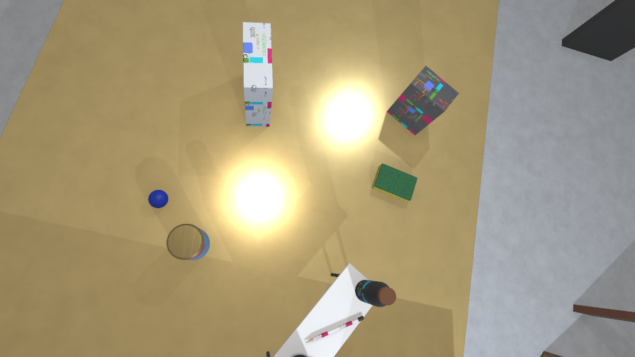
- At what distance from the camera does the pencil at (x=336, y=329) appear? Answer in a sentence.
- It's roughly 735mm from the lens.
- At what distance from the camera does the can at (x=188, y=242) appear? Answer in a sentence.
- It's roughly 755mm from the lens.
- At what distance from the camera does the box at (x=422, y=101) appear? Answer in a sentence.
- It's roughly 881mm from the lens.
- At what distance from the camera does point (x=434, y=324) appear? Answer in a sentence.
- It's roughly 908mm from the lens.
- At what distance from the camera does point (x=408, y=126) appear? Answer in a sentence.
- It's roughly 1002mm from the lens.
